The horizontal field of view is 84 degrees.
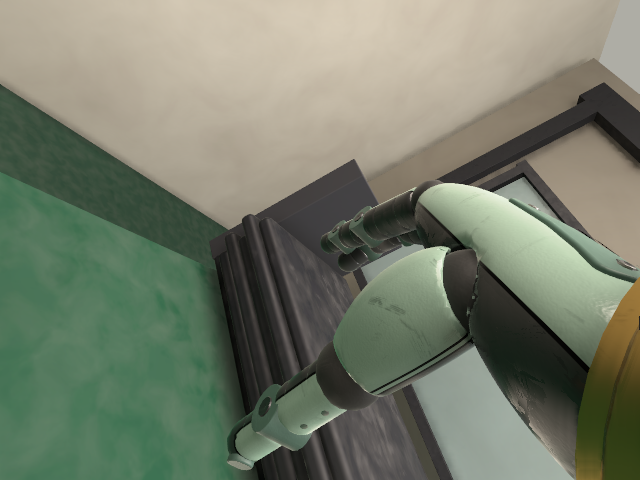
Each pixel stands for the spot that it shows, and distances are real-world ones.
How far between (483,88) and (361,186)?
80.36 inches

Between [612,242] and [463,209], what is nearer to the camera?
[463,209]

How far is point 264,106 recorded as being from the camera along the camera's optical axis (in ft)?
5.89

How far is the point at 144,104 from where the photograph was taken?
1586 millimetres

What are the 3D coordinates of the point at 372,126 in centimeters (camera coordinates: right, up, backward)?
(31.9, 69.0, -215.4)

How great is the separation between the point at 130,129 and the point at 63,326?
1.60m

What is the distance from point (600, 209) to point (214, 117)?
206.7 centimetres

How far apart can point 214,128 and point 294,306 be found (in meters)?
1.57

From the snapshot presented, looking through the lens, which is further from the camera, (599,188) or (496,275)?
(599,188)

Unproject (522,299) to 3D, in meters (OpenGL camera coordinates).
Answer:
(0.034, -0.010, -0.060)

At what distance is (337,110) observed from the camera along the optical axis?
1966mm

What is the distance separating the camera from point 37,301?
0.32m

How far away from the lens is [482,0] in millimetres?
1697

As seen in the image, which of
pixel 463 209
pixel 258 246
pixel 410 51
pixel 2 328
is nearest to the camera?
pixel 463 209

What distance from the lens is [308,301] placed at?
527 millimetres

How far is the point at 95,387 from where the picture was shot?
0.33 m

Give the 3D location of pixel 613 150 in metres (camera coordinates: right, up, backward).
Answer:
(1.629, 0.497, -1.968)

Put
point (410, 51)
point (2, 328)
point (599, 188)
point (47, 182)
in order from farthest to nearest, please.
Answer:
1. point (599, 188)
2. point (410, 51)
3. point (47, 182)
4. point (2, 328)

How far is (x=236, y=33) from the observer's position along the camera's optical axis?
4.801 feet

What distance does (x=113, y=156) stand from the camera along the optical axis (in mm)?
1753

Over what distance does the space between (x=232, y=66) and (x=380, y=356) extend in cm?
173.8

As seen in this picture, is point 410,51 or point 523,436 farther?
point 410,51

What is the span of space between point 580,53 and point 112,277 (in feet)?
9.38
